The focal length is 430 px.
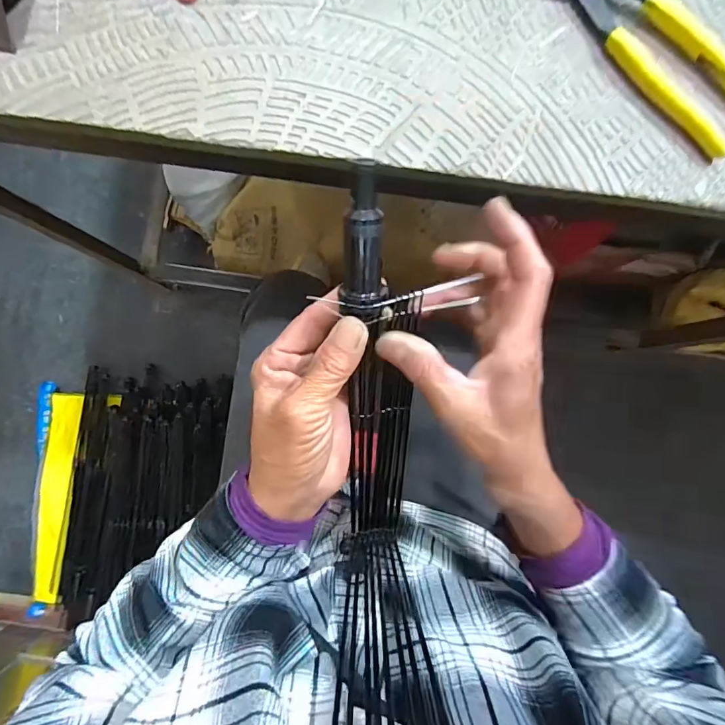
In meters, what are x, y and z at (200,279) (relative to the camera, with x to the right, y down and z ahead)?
(-0.362, -0.183, 0.955)

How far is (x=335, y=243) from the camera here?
96.2 centimetres

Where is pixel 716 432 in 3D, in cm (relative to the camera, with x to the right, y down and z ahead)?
(118.7, 23.8, 147.4)

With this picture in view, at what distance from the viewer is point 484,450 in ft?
0.73

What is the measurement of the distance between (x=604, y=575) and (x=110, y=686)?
0.962 feet

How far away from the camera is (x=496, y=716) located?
0.20 metres

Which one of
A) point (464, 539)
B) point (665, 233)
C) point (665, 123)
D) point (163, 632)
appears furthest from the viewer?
point (665, 233)

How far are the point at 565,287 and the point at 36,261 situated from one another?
53.92 inches

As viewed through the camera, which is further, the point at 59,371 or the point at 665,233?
the point at 59,371

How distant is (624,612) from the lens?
26.4 centimetres

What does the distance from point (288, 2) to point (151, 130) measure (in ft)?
0.41

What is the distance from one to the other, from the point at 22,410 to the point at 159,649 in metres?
1.14

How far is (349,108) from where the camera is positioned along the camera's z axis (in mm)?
285

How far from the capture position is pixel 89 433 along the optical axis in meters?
1.04

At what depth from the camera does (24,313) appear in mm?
1090

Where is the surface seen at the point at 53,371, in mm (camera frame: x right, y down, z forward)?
(-804, 24, 1104)

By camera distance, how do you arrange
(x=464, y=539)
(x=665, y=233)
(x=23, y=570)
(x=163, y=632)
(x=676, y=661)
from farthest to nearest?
(x=23, y=570) > (x=665, y=233) > (x=464, y=539) > (x=676, y=661) > (x=163, y=632)

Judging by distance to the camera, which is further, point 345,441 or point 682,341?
point 682,341

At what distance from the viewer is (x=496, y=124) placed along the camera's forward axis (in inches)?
11.36

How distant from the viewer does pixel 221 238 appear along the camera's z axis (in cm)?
100.1

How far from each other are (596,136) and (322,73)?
18.6 centimetres

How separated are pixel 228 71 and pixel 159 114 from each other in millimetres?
54

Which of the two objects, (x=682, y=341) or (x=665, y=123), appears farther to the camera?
(x=682, y=341)
